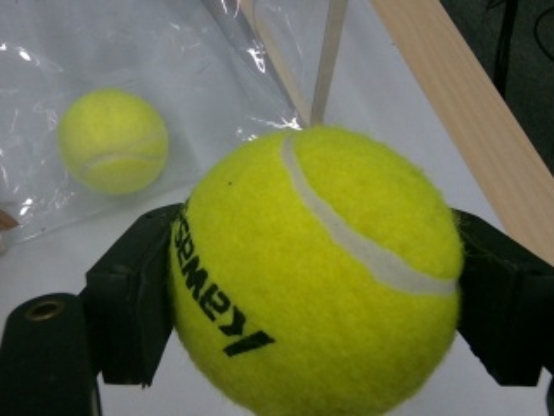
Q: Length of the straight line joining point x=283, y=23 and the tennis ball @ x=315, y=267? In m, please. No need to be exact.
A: 0.32
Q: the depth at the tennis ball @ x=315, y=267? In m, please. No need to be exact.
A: 0.06
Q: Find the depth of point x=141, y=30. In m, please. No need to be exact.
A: 0.31
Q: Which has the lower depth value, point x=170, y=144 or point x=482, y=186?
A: point x=170, y=144
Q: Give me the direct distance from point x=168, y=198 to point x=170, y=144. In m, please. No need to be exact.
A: 0.04
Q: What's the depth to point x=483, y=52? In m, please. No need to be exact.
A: 1.24
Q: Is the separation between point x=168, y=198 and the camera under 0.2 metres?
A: No
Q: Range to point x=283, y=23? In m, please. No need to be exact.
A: 0.33
